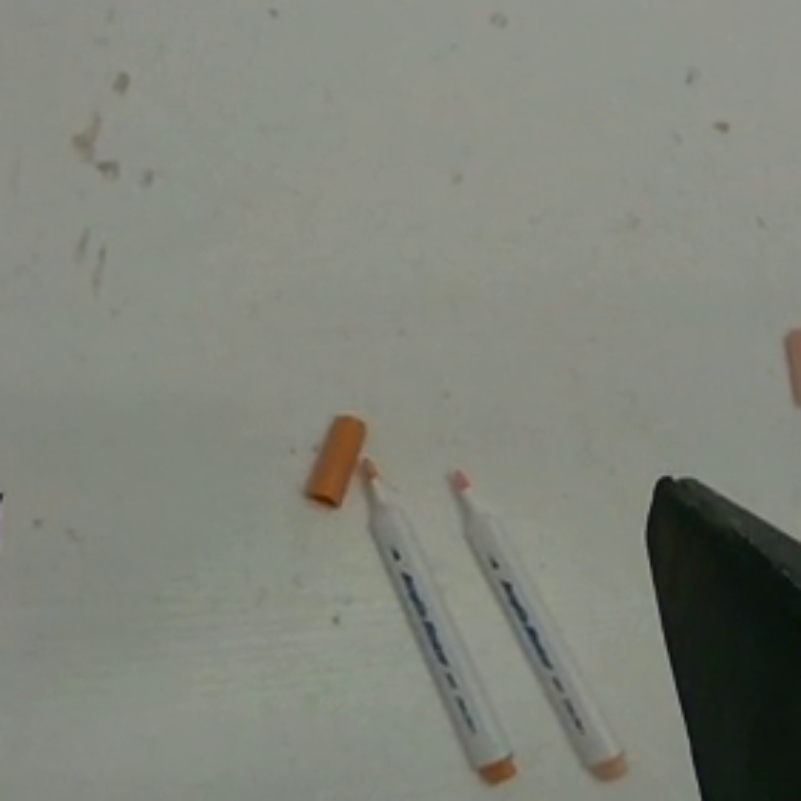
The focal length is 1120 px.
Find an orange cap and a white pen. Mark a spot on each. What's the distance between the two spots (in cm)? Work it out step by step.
Orange cap: pixel (337, 454), depth ≈ 38.1 cm
White pen: pixel (554, 662), depth ≈ 37.6 cm
Gap in the image plane ≈ 10.2 cm
Depth gap = 38.1 - 37.6 = 0.5 cm
Total distance = √(gap in the image plane² + depth gap²) = √(10.2² + 0.5²) = 10.2 cm
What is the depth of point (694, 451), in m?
0.421
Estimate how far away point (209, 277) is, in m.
0.403
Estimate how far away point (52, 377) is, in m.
0.376
